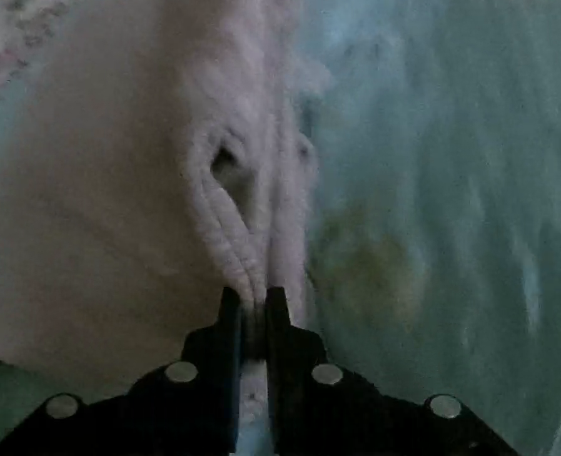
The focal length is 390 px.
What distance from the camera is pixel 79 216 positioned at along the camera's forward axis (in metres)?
0.14

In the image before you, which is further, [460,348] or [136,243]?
[136,243]

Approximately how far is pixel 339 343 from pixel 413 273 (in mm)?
31

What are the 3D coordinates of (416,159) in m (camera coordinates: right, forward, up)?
(0.049, 0.132, 0.024)

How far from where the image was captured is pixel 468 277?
0.328ft

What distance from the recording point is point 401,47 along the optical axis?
0.16m

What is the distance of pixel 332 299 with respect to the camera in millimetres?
126

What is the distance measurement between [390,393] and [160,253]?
8.6cm

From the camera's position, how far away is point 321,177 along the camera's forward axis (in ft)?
0.49

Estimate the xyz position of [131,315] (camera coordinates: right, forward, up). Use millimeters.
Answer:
(-52, 126, -31)

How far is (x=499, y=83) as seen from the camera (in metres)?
0.12

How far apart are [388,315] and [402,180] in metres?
0.05

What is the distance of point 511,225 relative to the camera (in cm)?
9.8

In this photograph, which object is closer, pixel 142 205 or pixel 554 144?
pixel 554 144

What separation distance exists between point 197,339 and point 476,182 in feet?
0.31

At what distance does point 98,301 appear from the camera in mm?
130

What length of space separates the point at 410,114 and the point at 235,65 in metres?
0.07

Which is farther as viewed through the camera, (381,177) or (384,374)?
(381,177)

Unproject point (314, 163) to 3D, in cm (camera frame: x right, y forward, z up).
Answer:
(1.4, 15.3, 2.6)

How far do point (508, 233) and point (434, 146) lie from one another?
0.150 ft

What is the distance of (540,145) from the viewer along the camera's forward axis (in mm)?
103
